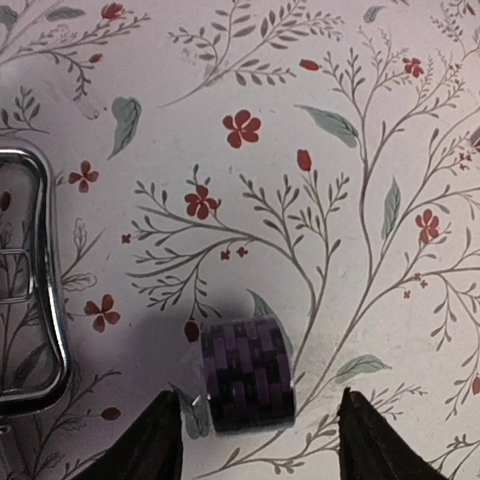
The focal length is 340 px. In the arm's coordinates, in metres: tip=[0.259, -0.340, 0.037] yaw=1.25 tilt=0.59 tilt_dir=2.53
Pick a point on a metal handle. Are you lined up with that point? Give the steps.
Metal handle: pixel (15, 402)
Spot straight below the gripper: (260, 407)
Offset right in the image ≈ -0.085 m
Offset up in the image ≈ -0.006 m
Image right, in the arm's axes = (cos(yaw), sin(yaw)) = (cos(1.25), sin(1.25)) = (0.315, 0.949)
Image up, in the arm's axes = (-sin(yaw), cos(yaw)) = (-0.949, 0.315)
Move = offset right × image right + offset up × image up = -0.085 × (0.315, 0.949) + (-0.006) × (-0.949, 0.315) = (-0.021, -0.083) m
Target = tip + move = (0.259, -0.340) + (-0.021, -0.083) = (0.238, -0.423) m
Distance to move = √((-0.021)² + (-0.083)²) = 0.086 m
Lined up (within 0.02 m)? 0.086 ≥ 0.02, so no
